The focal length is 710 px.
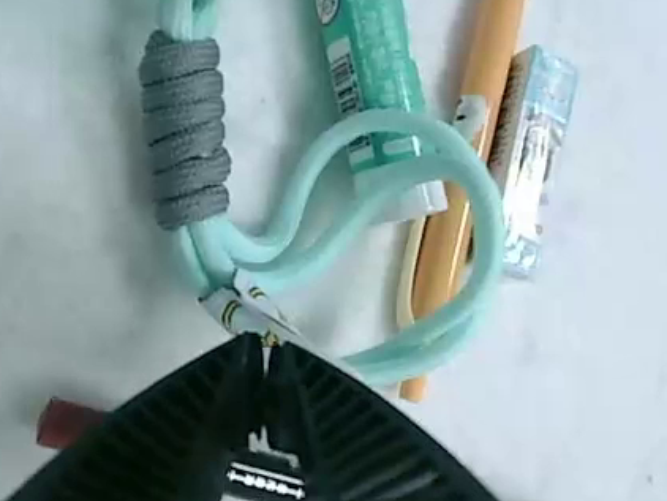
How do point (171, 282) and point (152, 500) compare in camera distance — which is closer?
point (152, 500)

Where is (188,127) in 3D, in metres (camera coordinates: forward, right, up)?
(0.126, -0.026, 0.022)

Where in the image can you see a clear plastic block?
[530,160]

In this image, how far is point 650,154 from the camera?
0.722 feet

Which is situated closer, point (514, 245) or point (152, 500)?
point (152, 500)

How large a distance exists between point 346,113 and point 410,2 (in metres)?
0.043

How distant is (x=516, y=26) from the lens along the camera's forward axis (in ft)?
0.602

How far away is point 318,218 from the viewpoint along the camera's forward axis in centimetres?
15.9

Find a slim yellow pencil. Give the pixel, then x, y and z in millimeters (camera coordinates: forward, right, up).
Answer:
(484,105), at (175, 37, 35)

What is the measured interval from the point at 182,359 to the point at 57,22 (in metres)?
0.071

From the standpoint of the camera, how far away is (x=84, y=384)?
132 millimetres

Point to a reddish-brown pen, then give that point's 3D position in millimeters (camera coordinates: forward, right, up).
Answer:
(65, 421), at (126, -48, -31)

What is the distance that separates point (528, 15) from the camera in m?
0.200

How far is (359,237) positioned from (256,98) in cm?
3.9

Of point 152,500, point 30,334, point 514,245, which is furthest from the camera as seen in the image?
point 514,245

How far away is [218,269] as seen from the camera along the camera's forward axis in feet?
0.438

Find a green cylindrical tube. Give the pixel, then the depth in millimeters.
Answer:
[373, 59], 150 millimeters

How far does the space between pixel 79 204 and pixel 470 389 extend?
0.104 m

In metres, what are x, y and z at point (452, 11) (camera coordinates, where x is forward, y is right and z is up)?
(0.187, 0.031, 0.062)

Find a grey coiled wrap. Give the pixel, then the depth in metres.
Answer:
(187,127), 0.126 metres

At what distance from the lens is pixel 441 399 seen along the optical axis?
176 mm

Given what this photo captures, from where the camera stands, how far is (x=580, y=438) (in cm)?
19.8
